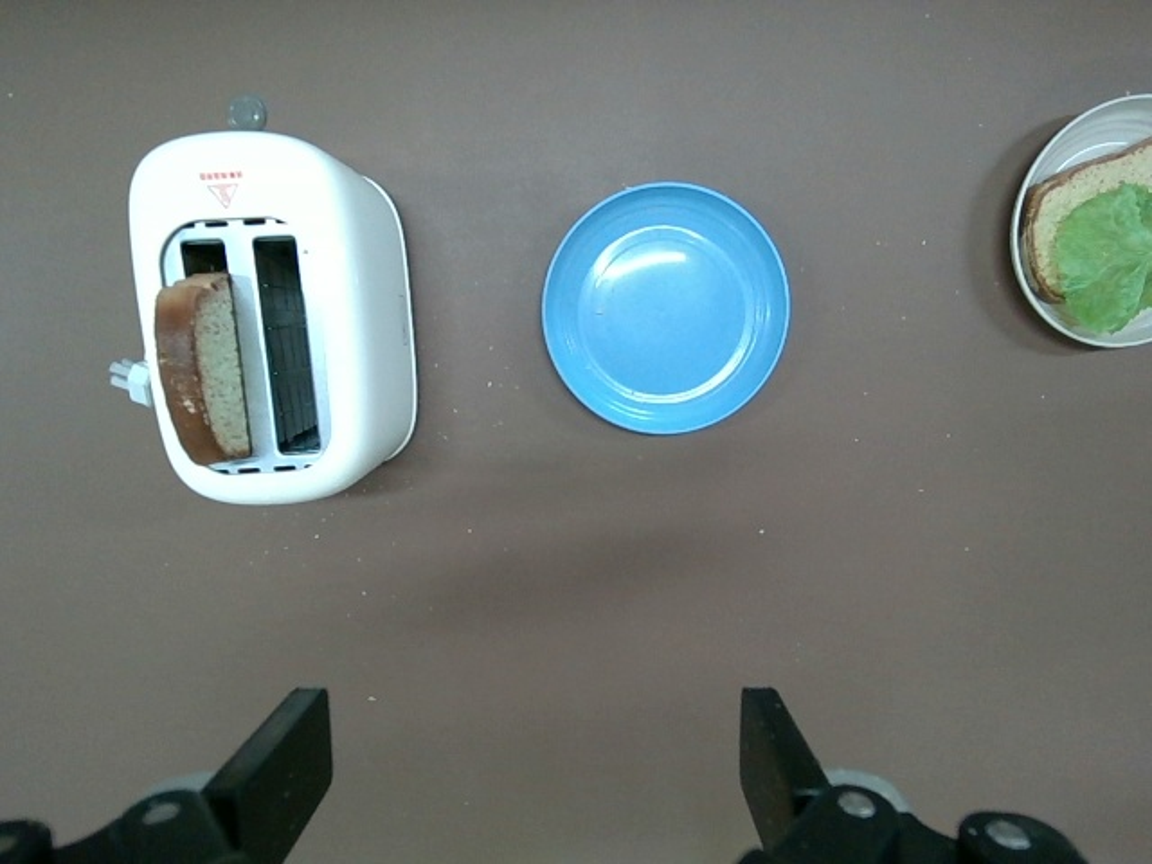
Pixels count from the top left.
Input: How wide is the toaster from the gripper's point of view? [centimeters]
Output: I'd estimate 18.0 cm.
Input: the blue plate how wide
[centimeters]
Output: The blue plate: about 19.8 cm.
Input: How long is the slice at <198, 350> from one end to the other? [centimeters]
Output: About 10.1 cm.
Input: I want to know how far the blue plate is from the camera. [centimeters]
Output: About 57.0 cm.
Input: What is the distance between the blue plate at <666, 287> and the toaster at <258, 207>, measured point to point? [centimeters]
Output: Best guess: 30.8 cm.
